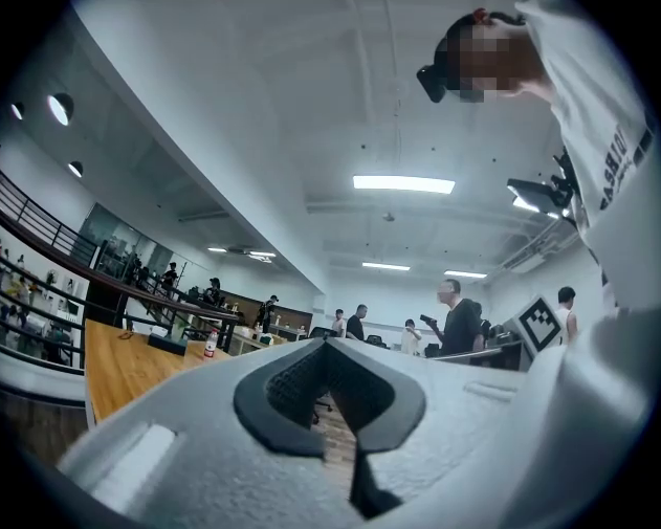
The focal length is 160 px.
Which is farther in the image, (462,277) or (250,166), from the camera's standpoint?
(462,277)

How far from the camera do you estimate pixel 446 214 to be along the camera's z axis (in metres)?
2.592

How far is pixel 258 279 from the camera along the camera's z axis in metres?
6.150

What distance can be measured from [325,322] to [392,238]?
3.392 m

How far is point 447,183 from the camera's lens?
1477mm

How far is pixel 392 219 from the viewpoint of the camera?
2.315 metres

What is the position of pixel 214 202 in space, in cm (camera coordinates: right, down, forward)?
(-340.3, -181.0, 382.8)

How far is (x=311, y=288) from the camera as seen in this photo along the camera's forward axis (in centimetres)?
567.6

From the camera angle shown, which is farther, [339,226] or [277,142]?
[339,226]

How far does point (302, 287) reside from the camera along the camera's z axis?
18.855 ft

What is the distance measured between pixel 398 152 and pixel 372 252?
9.735ft

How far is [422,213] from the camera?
2705 millimetres

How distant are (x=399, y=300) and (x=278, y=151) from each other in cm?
513.5

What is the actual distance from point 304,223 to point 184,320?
297.0 centimetres

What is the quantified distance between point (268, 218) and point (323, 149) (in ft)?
4.771

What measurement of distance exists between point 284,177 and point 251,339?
103.62 inches

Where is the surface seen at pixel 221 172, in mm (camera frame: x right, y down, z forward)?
(-1154, -980, 1333)

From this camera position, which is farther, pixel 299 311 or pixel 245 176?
pixel 299 311

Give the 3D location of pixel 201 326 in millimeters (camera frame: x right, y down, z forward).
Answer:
(-3064, 1493, 3012)

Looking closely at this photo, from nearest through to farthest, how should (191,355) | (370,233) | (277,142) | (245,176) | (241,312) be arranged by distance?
(191,355) < (245,176) < (277,142) < (370,233) < (241,312)

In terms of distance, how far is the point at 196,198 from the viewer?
3705 mm

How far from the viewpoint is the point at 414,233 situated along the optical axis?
138.83 inches

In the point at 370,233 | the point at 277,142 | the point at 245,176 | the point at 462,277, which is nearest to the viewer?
the point at 245,176
